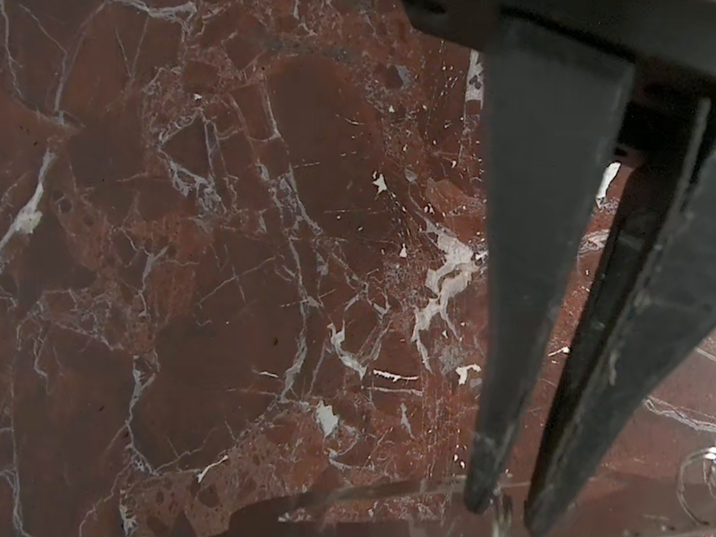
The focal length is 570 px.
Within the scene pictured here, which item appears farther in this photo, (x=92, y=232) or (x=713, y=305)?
(x=92, y=232)

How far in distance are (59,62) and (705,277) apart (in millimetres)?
566

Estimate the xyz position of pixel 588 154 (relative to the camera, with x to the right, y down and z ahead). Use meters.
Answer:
(0.033, -0.015, 0.077)

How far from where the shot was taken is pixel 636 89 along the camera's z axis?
0.082 metres

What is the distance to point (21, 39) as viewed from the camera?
55.6cm

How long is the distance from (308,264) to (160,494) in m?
0.185

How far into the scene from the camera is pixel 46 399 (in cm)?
50.0

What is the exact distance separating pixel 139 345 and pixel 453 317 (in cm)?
24.0

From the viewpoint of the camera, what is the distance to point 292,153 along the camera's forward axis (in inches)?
17.47

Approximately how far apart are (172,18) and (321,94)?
14.8 cm

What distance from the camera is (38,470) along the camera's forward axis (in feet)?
1.626

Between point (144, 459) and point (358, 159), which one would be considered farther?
point (144, 459)

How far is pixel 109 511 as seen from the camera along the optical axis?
1.532 ft

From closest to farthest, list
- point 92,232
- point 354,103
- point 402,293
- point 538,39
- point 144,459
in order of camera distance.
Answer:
point 538,39, point 402,293, point 354,103, point 144,459, point 92,232

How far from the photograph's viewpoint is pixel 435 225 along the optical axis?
15.47 inches

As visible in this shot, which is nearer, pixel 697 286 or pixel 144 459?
pixel 697 286

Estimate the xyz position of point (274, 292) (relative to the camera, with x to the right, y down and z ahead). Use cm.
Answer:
(-5.4, 1.6, 43.6)

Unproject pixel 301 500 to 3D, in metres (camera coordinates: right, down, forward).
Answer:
(-0.032, 0.144, 0.400)

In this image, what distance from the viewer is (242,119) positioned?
0.464 metres

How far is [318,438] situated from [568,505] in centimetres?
32.7

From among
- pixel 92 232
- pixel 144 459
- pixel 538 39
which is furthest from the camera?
pixel 92 232

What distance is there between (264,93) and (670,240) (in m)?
0.417

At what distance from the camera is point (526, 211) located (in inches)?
3.24
